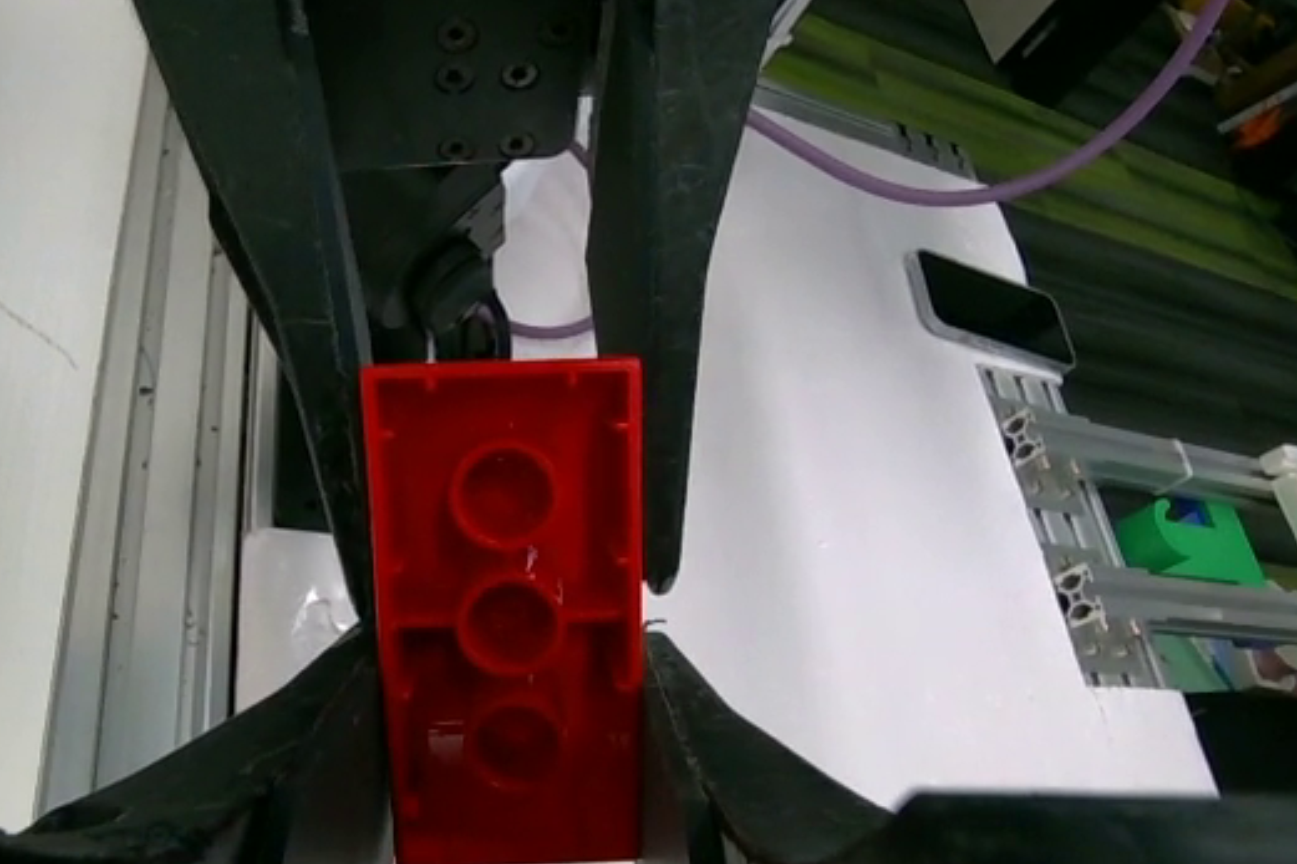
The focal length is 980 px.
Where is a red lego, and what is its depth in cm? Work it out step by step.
Location: (504, 464)
Edges: (500, 361), (519, 861)
Apparent span = √((519 − 500)² + (861 − 361)²) = 500 px
True span ≈ 6.3 cm
Distance = focal length × true span ÷ apparent span = 980 × 6.3 ÷ 500 = 12.3 cm
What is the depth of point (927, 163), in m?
0.820
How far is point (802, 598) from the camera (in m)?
0.544
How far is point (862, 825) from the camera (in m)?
0.073
